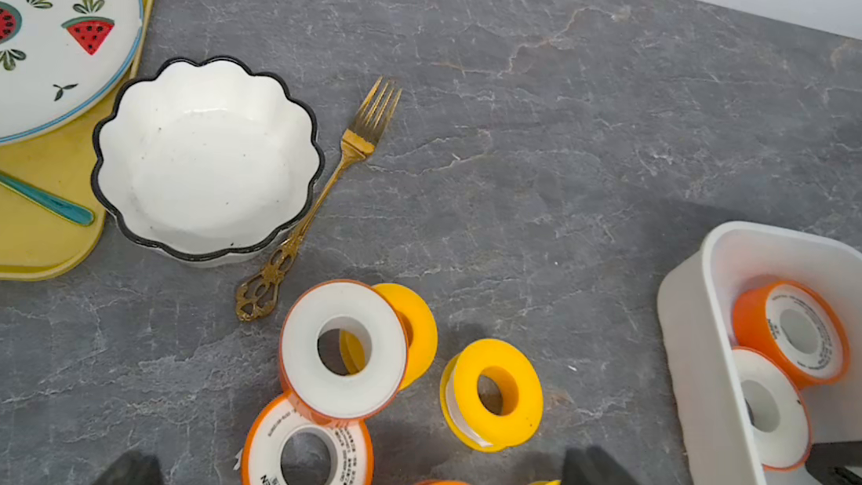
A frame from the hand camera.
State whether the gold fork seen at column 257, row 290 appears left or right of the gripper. left
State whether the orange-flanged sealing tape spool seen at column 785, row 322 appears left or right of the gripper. right
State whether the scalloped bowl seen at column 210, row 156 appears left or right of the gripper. left
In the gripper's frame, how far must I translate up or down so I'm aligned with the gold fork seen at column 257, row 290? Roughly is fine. down: 13 cm
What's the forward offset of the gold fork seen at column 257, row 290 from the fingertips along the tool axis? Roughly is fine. 21 cm
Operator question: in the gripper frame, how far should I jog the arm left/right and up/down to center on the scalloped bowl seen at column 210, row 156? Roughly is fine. left: 10 cm, then down: 7 cm
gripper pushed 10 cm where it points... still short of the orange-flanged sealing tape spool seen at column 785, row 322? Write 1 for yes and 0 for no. 1
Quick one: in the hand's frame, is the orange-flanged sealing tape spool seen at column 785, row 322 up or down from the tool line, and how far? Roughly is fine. down: 18 cm
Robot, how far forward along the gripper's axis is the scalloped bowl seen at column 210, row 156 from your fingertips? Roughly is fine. 27 cm
